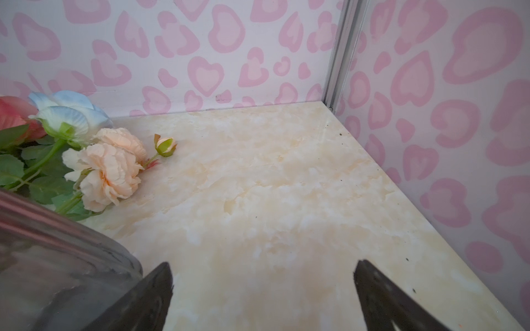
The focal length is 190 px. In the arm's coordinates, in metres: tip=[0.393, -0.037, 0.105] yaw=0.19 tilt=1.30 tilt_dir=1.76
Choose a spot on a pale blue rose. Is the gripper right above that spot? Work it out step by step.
Pale blue rose: pixel (72, 120)
Going straight down, the gripper lands at: (261, 317)
Gap right in the picture ≈ -0.240 m
Gap up in the picture ≈ 0.177 m
Picture right, in the arm's axes = (cos(yaw), sin(yaw)) = (cos(0.19), sin(0.19)) = (0.982, 0.189)
Picture up, in the arm's axes = (-sin(yaw), cos(yaw)) = (-0.189, 0.982)
Move = gap right × picture right + gap up × picture up = -0.240 × (0.982, 0.189) + 0.177 × (-0.189, 0.982) = (-0.269, 0.128) m
Target = tip + move = (0.393, -0.037) + (-0.269, 0.128) = (0.124, 0.091) m
Length of the move = √((-0.269)² + 0.128²) = 0.298 m
Lined up (within 0.02 m)? 0.298 ≥ 0.02, so no
